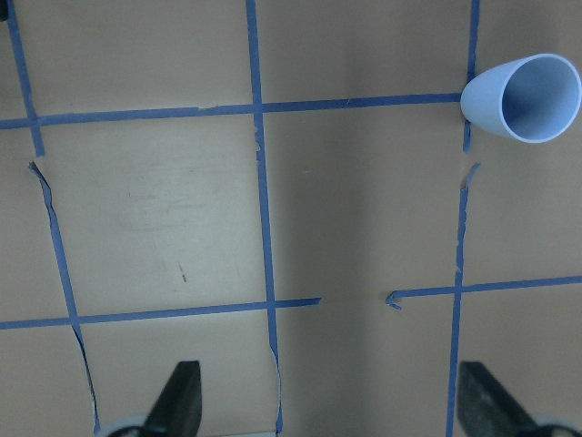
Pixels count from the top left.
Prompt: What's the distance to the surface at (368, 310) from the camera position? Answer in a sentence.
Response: Relative to the camera, the surface at (368, 310) sits at a depth of 21.3in.

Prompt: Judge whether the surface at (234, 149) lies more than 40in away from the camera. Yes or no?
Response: No

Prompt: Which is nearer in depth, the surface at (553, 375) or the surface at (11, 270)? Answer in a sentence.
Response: Comparing how far the surface at (553, 375) and the surface at (11, 270) are from the camera, the nearer is the surface at (11, 270).

